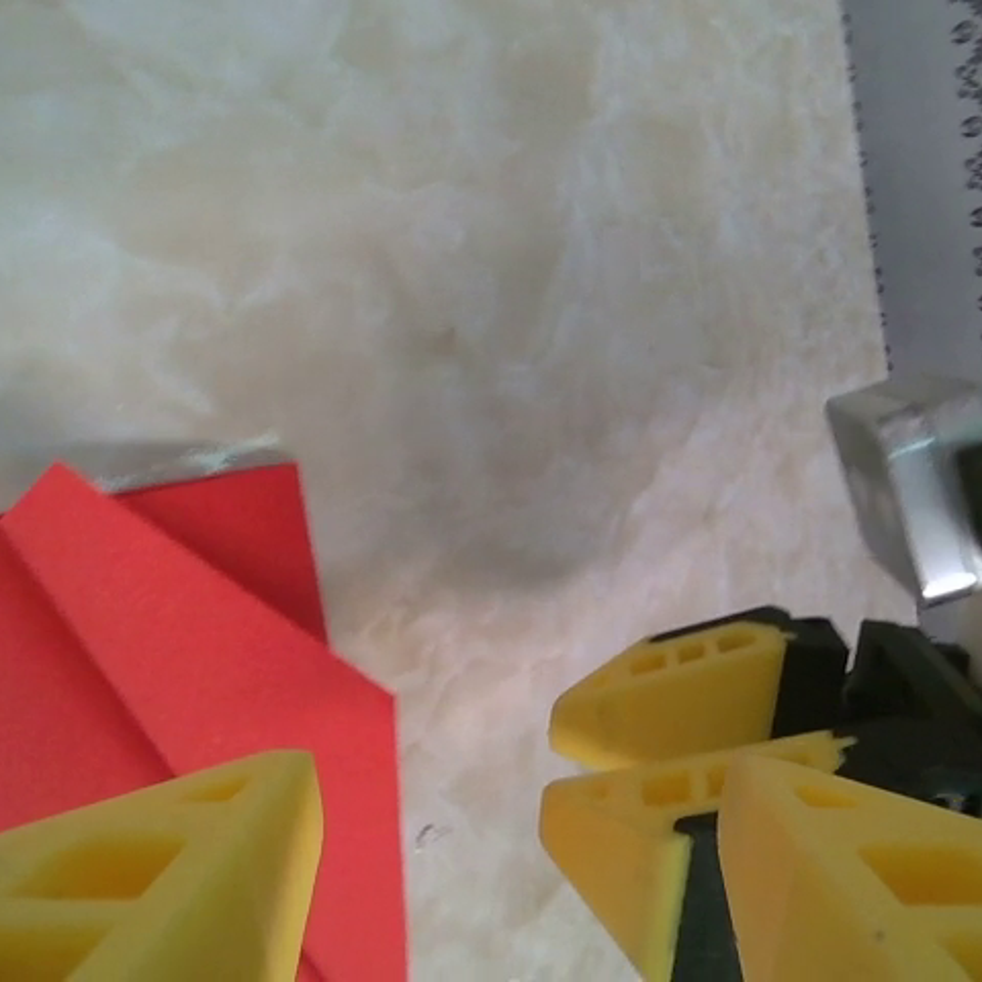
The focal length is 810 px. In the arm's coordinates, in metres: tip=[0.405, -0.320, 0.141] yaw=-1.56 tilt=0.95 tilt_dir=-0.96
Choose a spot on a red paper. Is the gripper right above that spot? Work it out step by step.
Red paper: at (142, 655)
Going straight down, the gripper lands at: (96, 664)
Error right in the picture ≈ 0.008 m
Error up in the picture ≈ 0.002 m
Picture right, in the arm's axes = (cos(yaw), sin(yaw)) = (cos(-1.56), sin(-1.56)) = (0.011, -1.000)
Picture up, in the arm's axes = (-sin(yaw), cos(yaw)) = (1.000, 0.011)
Move = error right * picture right + error up * picture up = 0.008 * (0.011, -1.000) + 0.002 * (1.000, 0.011) = (0.002, -0.008) m
New position = tip + move = (0.405, -0.320) + (0.002, -0.008) = (0.407, -0.328) m
Distance to move = sqrt(0.002^2 + (-0.008)^2) = 0.008 m
Lined up (within 0.02 m)? 0.008 < 0.02, so yes
